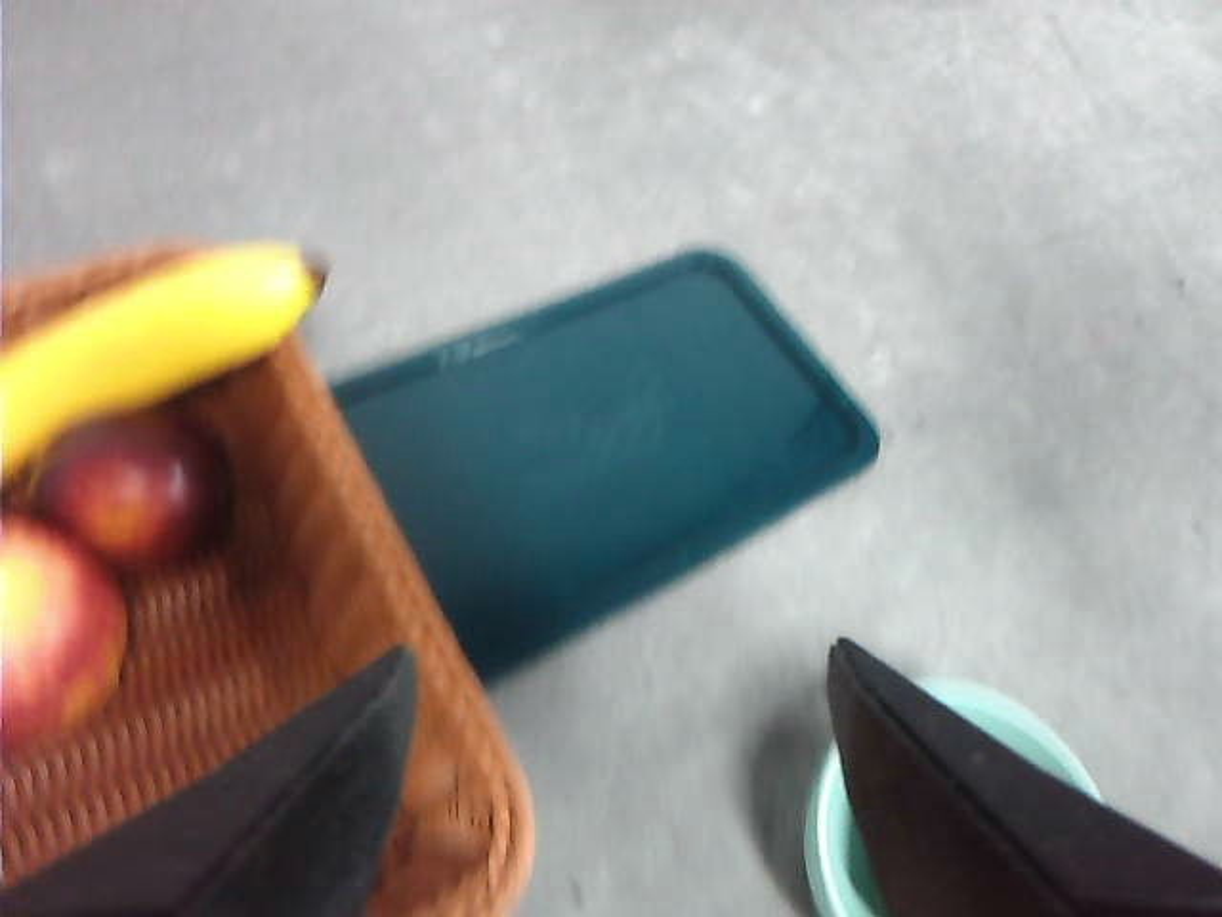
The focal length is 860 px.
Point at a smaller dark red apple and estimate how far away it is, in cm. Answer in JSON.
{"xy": [138, 486], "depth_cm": 30.3}
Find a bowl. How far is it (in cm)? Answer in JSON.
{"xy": [837, 868], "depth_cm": 35.2}
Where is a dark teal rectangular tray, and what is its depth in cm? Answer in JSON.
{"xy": [583, 447], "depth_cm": 42.7}
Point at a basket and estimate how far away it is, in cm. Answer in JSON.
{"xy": [264, 621], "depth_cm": 34.8}
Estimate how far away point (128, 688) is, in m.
0.32
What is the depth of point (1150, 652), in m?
0.44
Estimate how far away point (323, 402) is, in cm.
34.2
